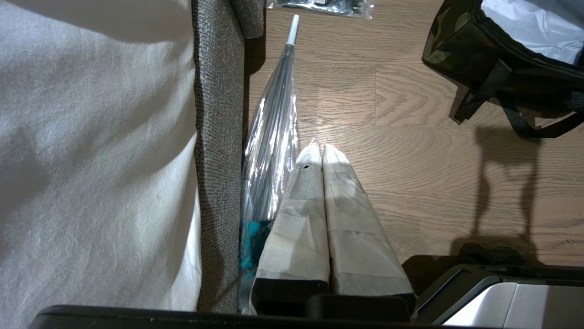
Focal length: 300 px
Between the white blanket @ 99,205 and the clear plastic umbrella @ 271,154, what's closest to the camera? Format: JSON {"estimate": "white blanket"}
